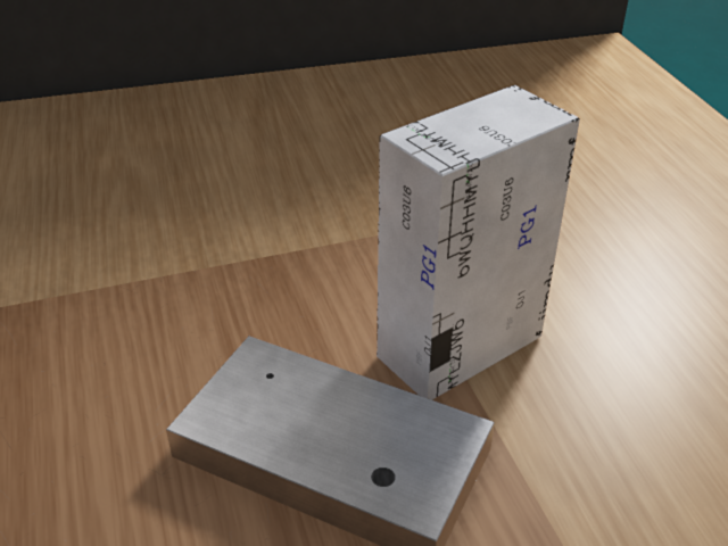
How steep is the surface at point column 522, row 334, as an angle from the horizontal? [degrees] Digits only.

90

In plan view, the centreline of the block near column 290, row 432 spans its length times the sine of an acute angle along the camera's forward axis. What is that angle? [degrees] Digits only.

26

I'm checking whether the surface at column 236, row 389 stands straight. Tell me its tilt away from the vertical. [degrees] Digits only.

90

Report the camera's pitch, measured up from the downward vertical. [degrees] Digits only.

52

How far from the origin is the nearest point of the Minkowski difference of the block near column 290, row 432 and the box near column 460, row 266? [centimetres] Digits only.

1.6

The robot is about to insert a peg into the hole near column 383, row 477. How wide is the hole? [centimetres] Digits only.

1.3

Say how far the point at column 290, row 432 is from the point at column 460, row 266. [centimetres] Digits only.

12.8

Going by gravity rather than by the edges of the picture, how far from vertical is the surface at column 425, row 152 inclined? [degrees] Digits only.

90

